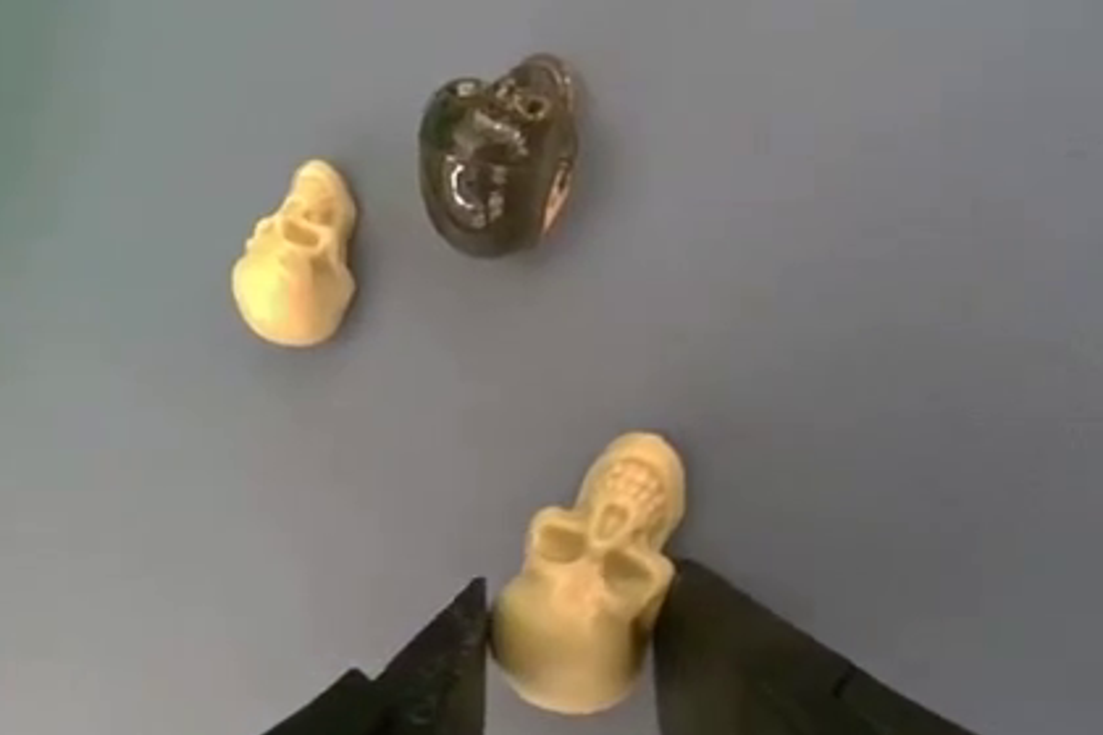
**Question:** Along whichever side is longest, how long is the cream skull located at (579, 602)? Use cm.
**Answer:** About 3.4 cm.

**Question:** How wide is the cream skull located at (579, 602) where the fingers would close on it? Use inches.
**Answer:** Around 0.6 in, I'd say.

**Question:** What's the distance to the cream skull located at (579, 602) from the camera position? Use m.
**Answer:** The camera is 0.093 m from the cream skull located at (579, 602).

